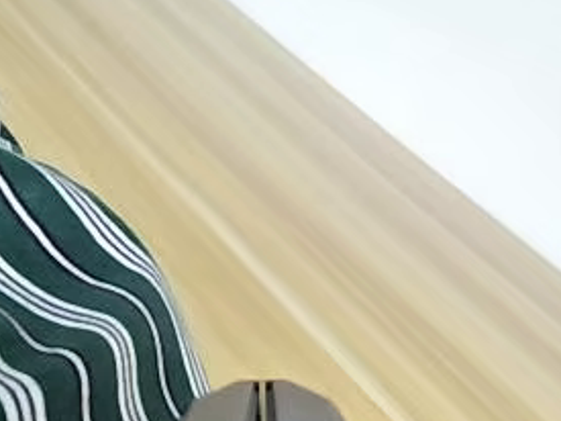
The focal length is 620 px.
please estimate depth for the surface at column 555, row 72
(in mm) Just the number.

648

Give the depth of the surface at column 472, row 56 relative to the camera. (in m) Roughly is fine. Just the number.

0.68

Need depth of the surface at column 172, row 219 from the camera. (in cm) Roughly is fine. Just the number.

34

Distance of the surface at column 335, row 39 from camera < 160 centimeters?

Yes

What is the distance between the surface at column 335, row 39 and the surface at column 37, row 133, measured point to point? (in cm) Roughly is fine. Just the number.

46

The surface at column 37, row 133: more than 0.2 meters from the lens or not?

Yes

